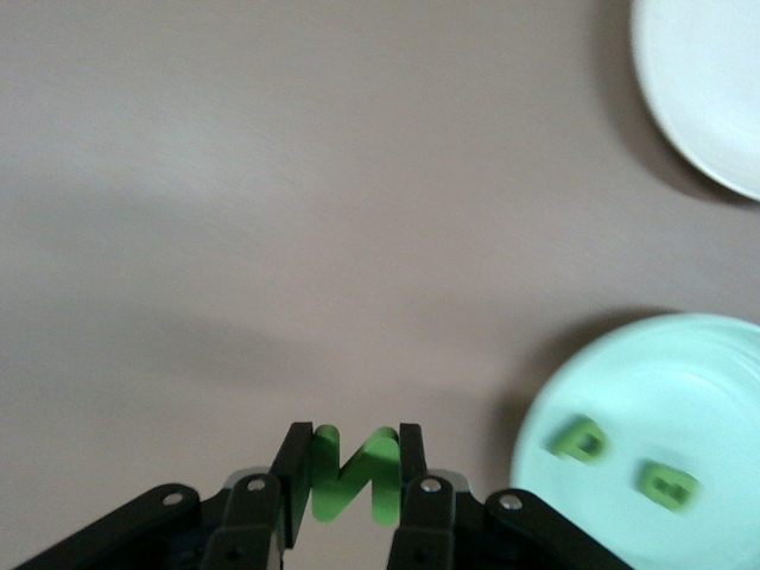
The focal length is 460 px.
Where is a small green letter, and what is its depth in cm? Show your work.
Location: (582, 439)
Edge pixels: (565, 429), (595, 459)
Size in pixels = √((595 - 565)² + (459 - 429)²) = 42 px
Real size ≈ 2.6 cm
Distance = focal length · real size / size in pixels = 460 · 2.6 / 42 = 28.5 cm
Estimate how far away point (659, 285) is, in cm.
28.0
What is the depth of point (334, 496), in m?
0.152
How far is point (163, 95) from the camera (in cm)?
27.8
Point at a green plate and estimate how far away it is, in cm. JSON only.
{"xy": [639, 438], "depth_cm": 28.4}
